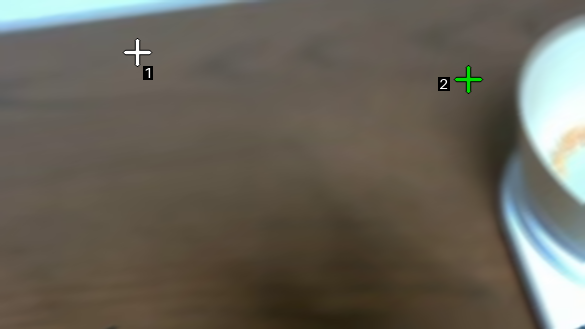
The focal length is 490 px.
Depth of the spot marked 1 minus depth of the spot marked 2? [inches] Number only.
3.2
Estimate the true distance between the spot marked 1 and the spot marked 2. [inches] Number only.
12.2
